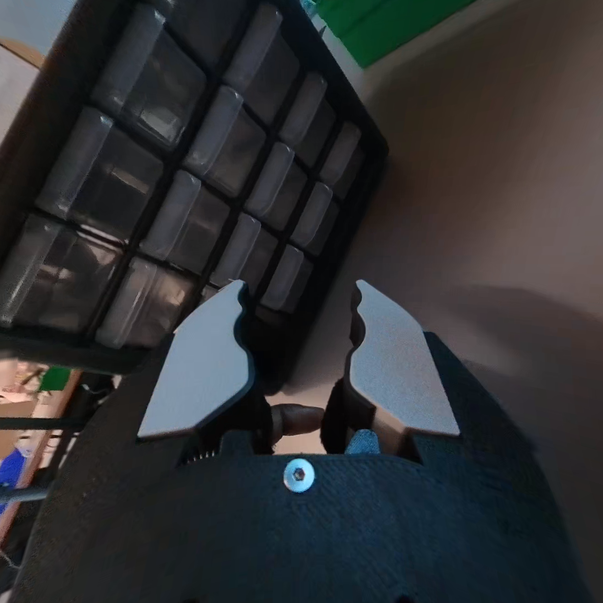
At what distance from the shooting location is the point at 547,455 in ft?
0.373

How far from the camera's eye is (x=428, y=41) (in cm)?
27.6

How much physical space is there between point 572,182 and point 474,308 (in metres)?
0.087

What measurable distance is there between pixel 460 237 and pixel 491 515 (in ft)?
0.563

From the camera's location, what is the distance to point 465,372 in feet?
0.246

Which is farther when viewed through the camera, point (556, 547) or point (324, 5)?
point (324, 5)

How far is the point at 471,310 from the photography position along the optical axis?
15.6 centimetres

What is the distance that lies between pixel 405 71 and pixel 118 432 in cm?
40.2

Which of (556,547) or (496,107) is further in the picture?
(496,107)

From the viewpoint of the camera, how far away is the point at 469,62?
0.226m

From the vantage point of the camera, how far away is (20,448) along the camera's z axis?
1476 mm

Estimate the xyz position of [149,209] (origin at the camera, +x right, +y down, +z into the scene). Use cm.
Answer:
(-9.2, -5.5, 15.3)

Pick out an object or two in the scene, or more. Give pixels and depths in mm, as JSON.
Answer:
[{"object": "black cabinet", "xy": [355, 182], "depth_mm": 244}]

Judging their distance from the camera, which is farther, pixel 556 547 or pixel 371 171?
pixel 371 171

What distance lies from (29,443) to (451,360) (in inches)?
88.70

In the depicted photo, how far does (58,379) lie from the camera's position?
57.73 inches

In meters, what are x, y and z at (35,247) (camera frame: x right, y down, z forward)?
(-0.128, -0.026, 0.122)

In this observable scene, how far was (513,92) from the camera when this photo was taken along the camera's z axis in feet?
0.612
